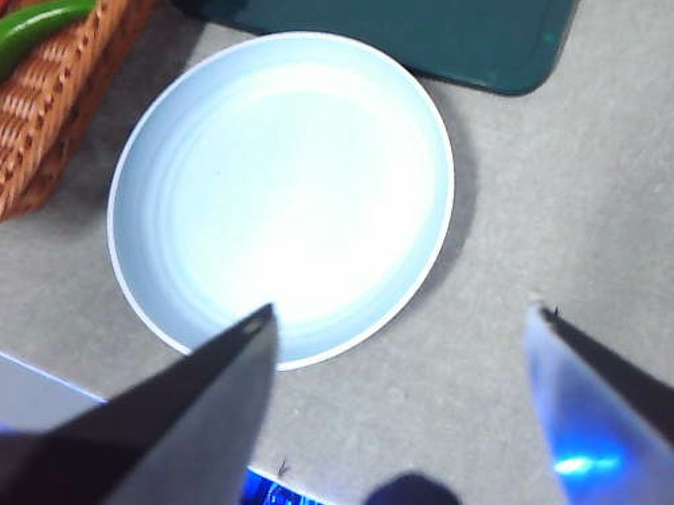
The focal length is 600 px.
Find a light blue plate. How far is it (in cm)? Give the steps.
Location: (282, 195)
Edges: (116, 169), (447, 227)
Span in the image = √((447 - 116)² + (227 - 169)²) = 336 px
Physical span ≈ 18.9 cm
Depth = focal length × physical span / span in the image = 600 × 18.9 / 336 = 33.8 cm
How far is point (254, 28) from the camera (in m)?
0.392
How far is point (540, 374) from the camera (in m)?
0.120
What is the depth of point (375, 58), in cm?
35.3
